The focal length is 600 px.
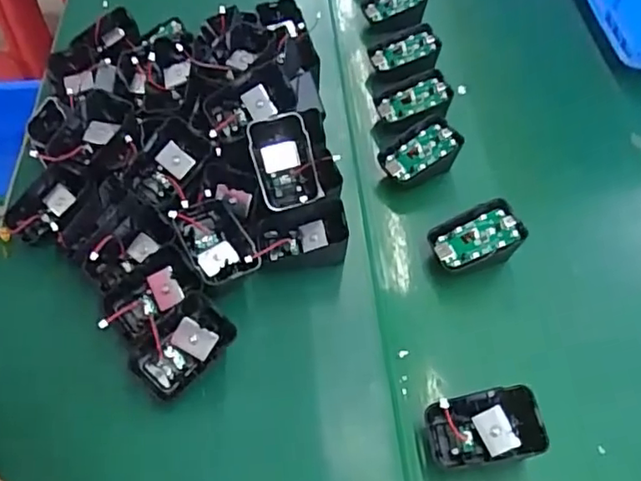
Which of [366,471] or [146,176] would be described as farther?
[146,176]

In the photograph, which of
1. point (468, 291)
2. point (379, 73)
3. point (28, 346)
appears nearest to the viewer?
point (28, 346)

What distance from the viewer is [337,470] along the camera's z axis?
0.380 meters

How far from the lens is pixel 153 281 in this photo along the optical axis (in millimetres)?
431

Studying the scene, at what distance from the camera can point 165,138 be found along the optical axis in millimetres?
473

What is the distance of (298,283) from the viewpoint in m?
0.456

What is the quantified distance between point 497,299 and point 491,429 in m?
0.121

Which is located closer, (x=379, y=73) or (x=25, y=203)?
(x=25, y=203)

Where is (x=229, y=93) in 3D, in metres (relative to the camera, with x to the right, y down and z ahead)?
(-0.074, -0.120, 0.486)

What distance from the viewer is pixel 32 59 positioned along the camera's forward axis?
144.1cm

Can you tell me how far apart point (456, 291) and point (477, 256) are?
33 millimetres

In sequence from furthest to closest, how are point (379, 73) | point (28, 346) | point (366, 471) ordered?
point (379, 73), point (28, 346), point (366, 471)

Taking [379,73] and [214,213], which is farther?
[379,73]

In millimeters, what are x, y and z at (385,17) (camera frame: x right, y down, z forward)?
(71, -244, 655)

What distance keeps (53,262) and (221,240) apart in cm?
13.2

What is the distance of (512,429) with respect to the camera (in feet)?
1.237

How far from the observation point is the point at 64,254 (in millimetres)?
461

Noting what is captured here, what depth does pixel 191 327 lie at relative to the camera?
40.8cm

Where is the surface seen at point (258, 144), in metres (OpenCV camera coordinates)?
(-0.047, -0.073, 0.455)

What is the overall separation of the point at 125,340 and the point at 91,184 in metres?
0.135

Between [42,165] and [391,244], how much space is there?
29.2cm

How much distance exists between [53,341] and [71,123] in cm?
17.6

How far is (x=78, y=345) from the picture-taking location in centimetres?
42.7
